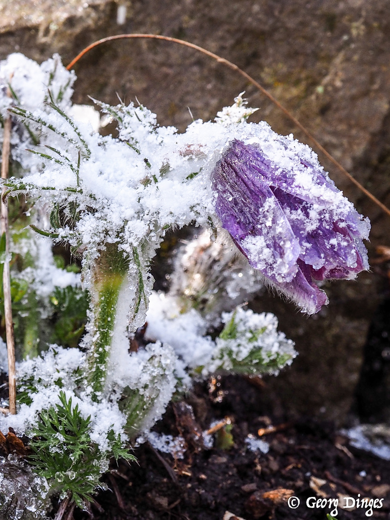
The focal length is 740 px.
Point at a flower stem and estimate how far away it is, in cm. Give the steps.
Pixel: (104, 312)
Opposite edges: (95, 400), (112, 244)
Size in pixels = √((112 − 95)² + (400 − 244)²) = 157 px
Actual size ≈ 3.4 cm
Distance from the camera = focal length × actual size / size in pixels = 740 × 3.4 / 157 = 16.0 cm
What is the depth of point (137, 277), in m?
0.153
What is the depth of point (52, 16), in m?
0.226
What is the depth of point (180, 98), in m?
0.234
